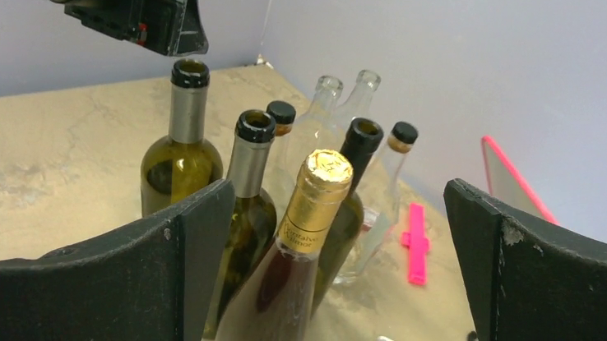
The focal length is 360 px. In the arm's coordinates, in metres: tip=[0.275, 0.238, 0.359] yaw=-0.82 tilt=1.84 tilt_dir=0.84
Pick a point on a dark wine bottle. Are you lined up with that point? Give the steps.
Dark wine bottle: pixel (267, 315)
Going straight down, the gripper lands: below the picture
Gap right in the picture ~ -0.006 m
Gap up in the picture ~ 0.026 m
Picture right, in the arm's axes = (cos(yaw), sin(yaw)) = (cos(-0.82), sin(-0.82)) = (0.682, -0.731)
Picture up, in the arm's axes = (-sin(yaw), cos(yaw)) = (0.731, 0.682)
Move = gap right * picture right + gap up * picture up = -0.006 * (0.682, -0.731) + 0.026 * (0.731, 0.682) = (0.015, 0.022) m
Target = tip + move = (0.275, 0.238) + (0.015, 0.022) = (0.290, 0.260) m
Distance to move = sqrt(0.015**2 + 0.022**2) = 0.027 m
Lined up (within 0.02 m)? 0.027 >= 0.02, so no
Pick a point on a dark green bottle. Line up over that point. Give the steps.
Dark green bottle: pixel (363, 135)
Going straight down, the gripper lands: below the picture
Gap right in the picture ~ 0.035 m
Gap up in the picture ~ 0.127 m
Picture right, in the arm's axes = (cos(yaw), sin(yaw)) = (cos(-0.82), sin(-0.82)) = (0.682, -0.731)
Picture up, in the arm's axes = (-sin(yaw), cos(yaw)) = (0.731, 0.682)
Move = gap right * picture right + gap up * picture up = 0.035 * (0.682, -0.731) + 0.127 * (0.731, 0.682) = (0.117, 0.061) m
Target = tip + move = (0.275, 0.238) + (0.117, 0.061) = (0.392, 0.299) m
Distance to move = sqrt(0.117**2 + 0.061**2) = 0.132 m
Lined up before the move (within 0.02 m)? 0.132 >= 0.02, so no
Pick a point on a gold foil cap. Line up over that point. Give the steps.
Gold foil cap: pixel (325, 174)
Going straight down, the gripper lands: below the picture
Gap right in the picture ~ -0.001 m
Gap up in the picture ~ 0.036 m
Picture right, in the arm's axes = (cos(yaw), sin(yaw)) = (cos(-0.82), sin(-0.82)) = (0.682, -0.731)
Picture up, in the arm's axes = (-sin(yaw), cos(yaw)) = (0.731, 0.682)
Move = gap right * picture right + gap up * picture up = -0.001 * (0.682, -0.731) + 0.036 * (0.731, 0.682) = (0.026, 0.025) m
Target = tip + move = (0.275, 0.238) + (0.026, 0.025) = (0.301, 0.263) m
Distance to move = sqrt(0.026**2 + 0.025**2) = 0.036 m
Lined up before the move (within 0.02 m)? 0.036 >= 0.02, so no
